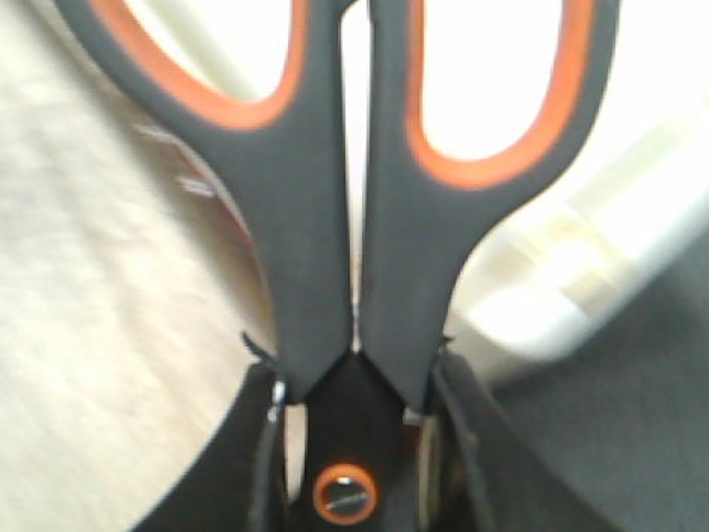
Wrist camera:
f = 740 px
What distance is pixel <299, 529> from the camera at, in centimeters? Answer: 11.8 centimeters
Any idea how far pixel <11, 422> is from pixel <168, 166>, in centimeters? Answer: 11.8 centimeters
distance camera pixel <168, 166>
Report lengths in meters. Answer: 0.319 meters
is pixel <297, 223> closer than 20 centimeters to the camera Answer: yes
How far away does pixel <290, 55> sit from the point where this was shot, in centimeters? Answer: 9.9 centimeters
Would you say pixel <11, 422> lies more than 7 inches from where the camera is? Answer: yes
